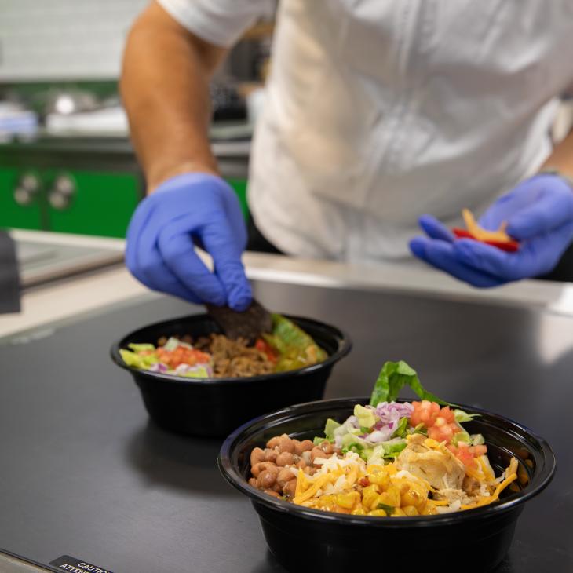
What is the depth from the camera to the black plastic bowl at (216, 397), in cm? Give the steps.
Edges: (111, 347), (346, 355)
True size parallel to the image plane ≈ 26.2 cm
Size in the image = √((346 - 111)² + (355 - 347)²) = 235 px
Focal length ≈ 840 px
Depth = focal length × true size / size in the image = 840 × 26.2 / 235 = 93.7 cm
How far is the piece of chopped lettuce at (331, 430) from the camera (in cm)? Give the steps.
Edges: (334, 420), (326, 438)
True size parallel to the image plane ≈ 1.9 cm
Size in the image = √((334 - 326)² + (438 - 420)²) = 20 px
Depth = focal length × true size / size in the image = 840 × 1.9 / 20 = 79.8 cm
